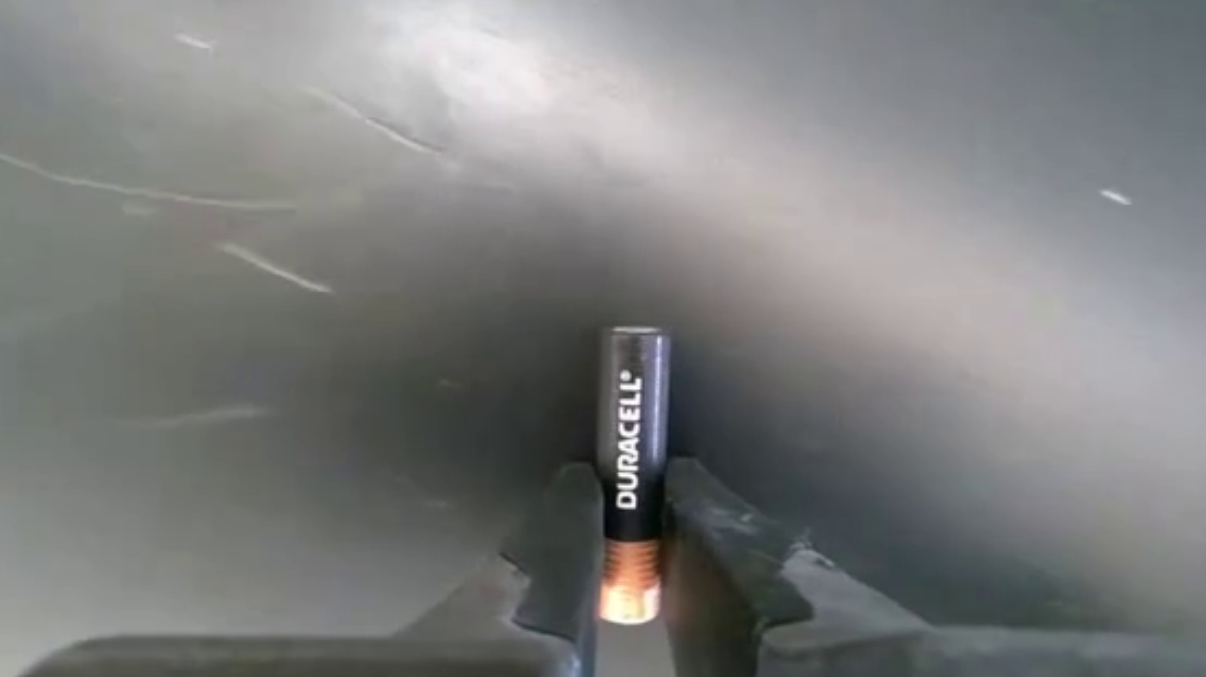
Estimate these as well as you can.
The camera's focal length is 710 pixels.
Query: How long is the black-and-copper battery, in millimeters? Format: JSON
Result: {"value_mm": 43}
Query: How much distance separates the camera from the black-and-copper battery, in millimeters? Format: JSON
Result: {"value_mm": 101}
